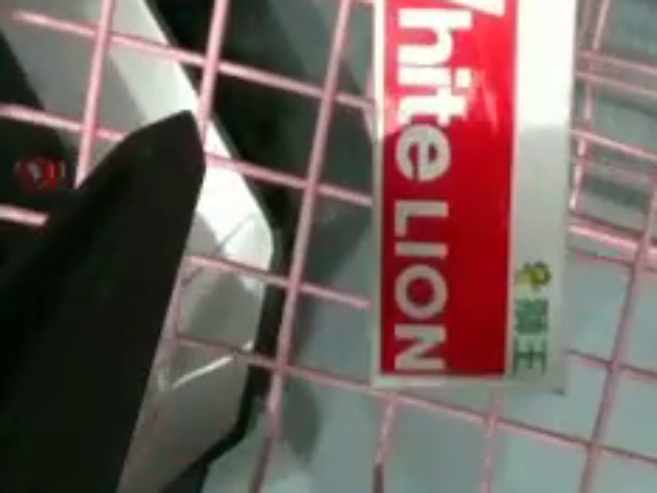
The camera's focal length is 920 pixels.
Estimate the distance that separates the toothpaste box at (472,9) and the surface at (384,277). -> around 4.8 centimetres
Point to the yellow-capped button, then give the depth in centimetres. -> not in view
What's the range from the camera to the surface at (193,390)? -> around 62.8 centimetres
